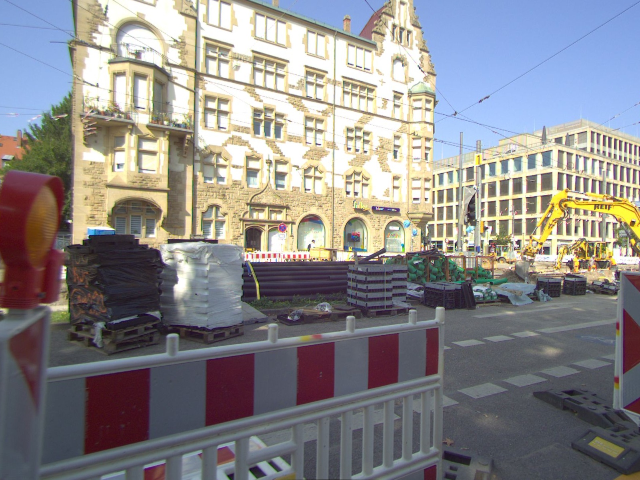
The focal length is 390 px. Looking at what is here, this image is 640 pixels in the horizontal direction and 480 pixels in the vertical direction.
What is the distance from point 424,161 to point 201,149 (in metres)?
19.7

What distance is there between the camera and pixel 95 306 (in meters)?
5.09

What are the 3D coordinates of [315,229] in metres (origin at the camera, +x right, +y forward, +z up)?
(-0.38, 31.93, 0.84)

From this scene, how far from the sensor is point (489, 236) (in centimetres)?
6941

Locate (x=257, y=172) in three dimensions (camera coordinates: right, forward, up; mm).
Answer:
(-4628, 29199, 4766)

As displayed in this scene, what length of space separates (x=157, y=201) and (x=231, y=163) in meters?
5.90

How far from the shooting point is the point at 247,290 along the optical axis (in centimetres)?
792

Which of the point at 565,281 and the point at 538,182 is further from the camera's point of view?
the point at 538,182

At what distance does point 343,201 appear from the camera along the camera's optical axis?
3271cm

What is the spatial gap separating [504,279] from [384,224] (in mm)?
24983

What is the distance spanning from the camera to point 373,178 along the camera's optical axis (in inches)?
1350

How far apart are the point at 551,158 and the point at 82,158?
69560 millimetres

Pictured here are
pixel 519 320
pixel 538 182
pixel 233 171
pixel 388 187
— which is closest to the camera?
pixel 519 320

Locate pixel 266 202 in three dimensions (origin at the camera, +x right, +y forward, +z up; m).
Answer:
(-3.97, 29.29, 2.65)

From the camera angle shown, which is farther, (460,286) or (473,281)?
(473,281)

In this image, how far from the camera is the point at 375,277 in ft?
25.7

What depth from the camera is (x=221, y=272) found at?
5873 mm

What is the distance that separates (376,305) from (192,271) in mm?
3746

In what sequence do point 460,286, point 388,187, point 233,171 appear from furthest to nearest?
point 388,187
point 233,171
point 460,286

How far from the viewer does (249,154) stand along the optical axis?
95.1ft

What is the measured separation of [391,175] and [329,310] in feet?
97.7

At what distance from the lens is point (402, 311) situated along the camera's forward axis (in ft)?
26.1

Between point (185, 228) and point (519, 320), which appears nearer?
point (519, 320)
